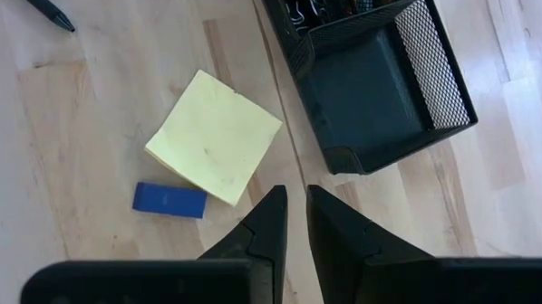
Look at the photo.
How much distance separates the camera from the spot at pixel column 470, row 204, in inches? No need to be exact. 11
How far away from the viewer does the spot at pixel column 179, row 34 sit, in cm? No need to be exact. 22
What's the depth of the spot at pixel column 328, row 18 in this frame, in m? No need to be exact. 0.22
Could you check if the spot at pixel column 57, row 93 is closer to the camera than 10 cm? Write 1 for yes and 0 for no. 0
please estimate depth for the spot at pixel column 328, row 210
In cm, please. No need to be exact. 8
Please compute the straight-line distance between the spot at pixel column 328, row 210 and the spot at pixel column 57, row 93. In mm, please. 214
